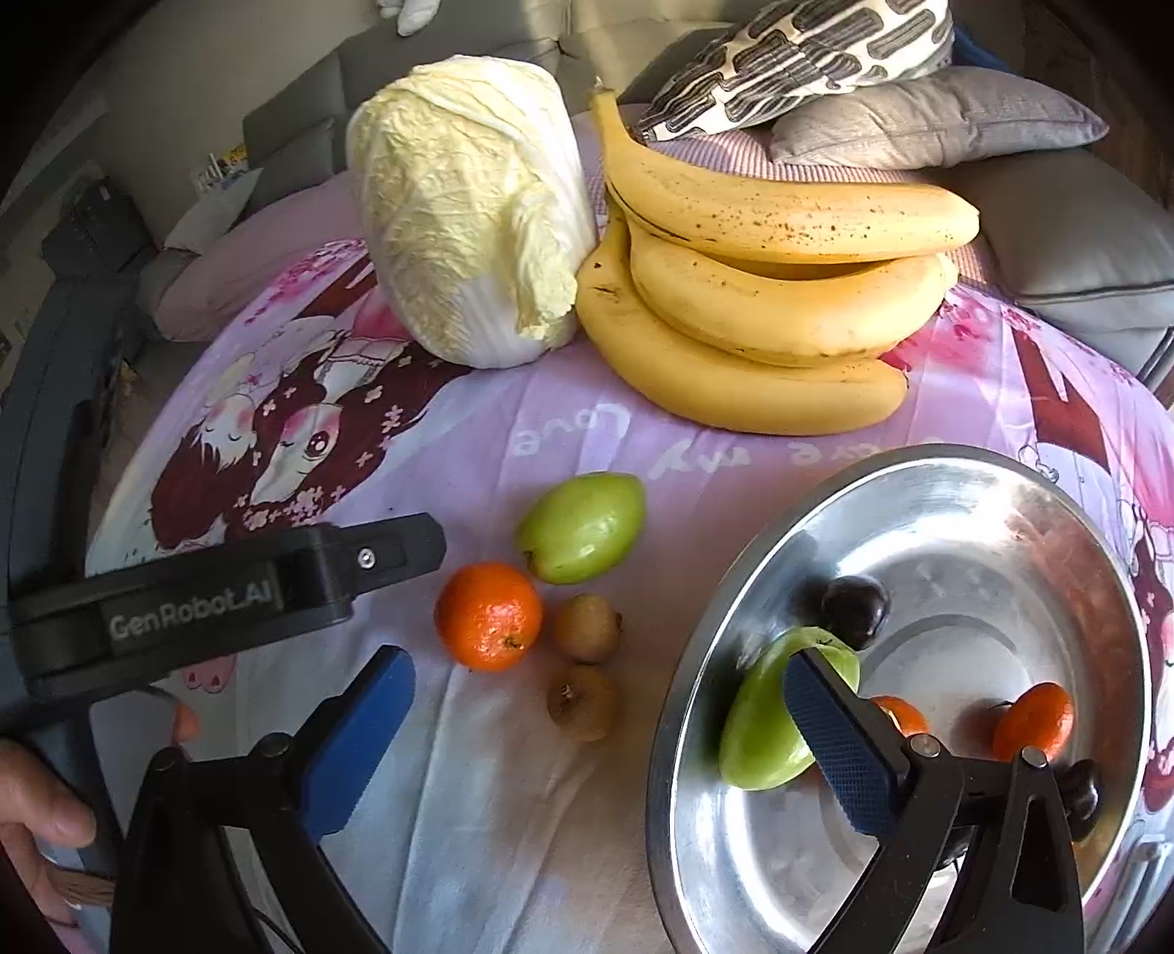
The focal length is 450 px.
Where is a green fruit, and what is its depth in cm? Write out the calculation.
Location: (585, 525)
Endpoints: (526, 555), (644, 496)
Size in pixels = sqrt((644 - 526)^2 + (555 - 496)^2) = 132 px
True size: about 4.8 cm
Distance from the camera = focal length * true size / size in pixels = 450 * 4.8 / 132 = 16.4 cm
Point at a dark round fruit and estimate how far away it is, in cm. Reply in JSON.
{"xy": [853, 607], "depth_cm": 13.4}
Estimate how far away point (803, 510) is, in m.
0.137
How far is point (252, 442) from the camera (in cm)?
25.9
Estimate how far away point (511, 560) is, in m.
0.181
